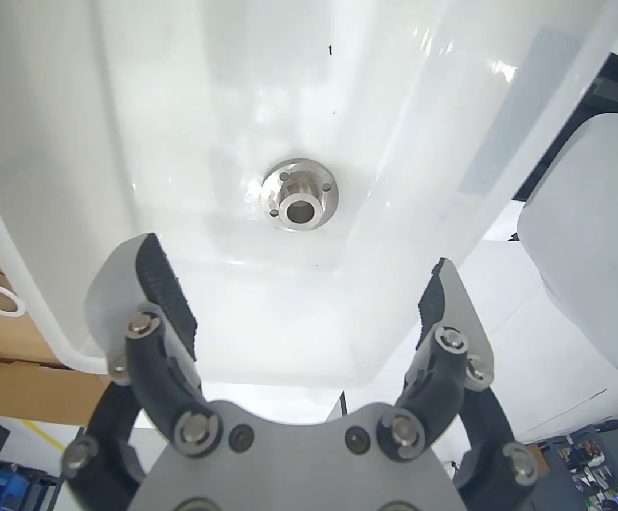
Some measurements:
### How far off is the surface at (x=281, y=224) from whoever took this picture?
About 21.1 cm

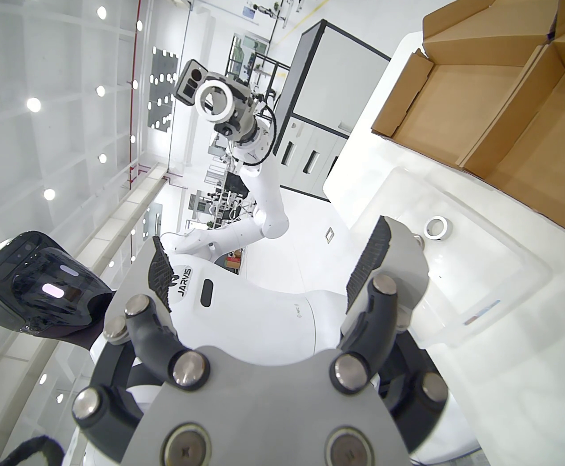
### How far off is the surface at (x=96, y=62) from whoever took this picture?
About 338.2 cm

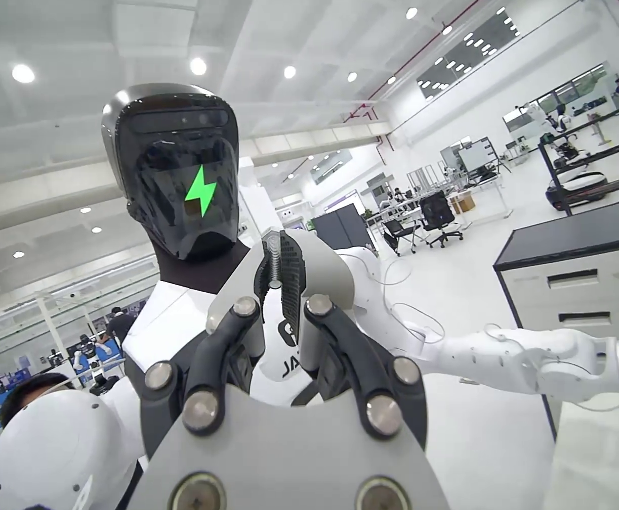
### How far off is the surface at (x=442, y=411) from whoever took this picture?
About 129.3 cm

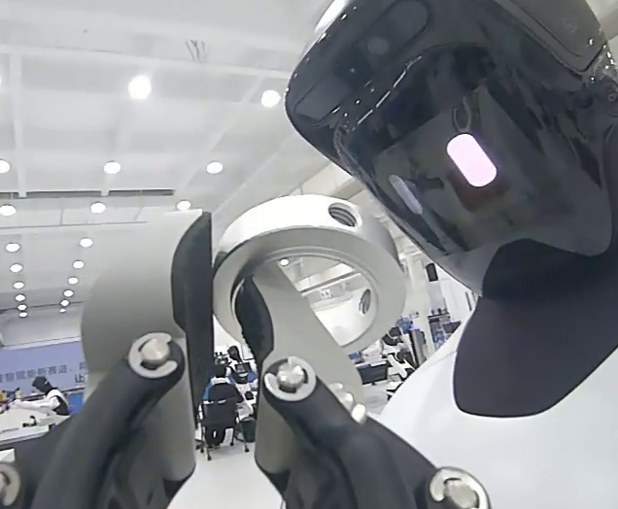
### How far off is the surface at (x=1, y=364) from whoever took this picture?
About 600.9 cm

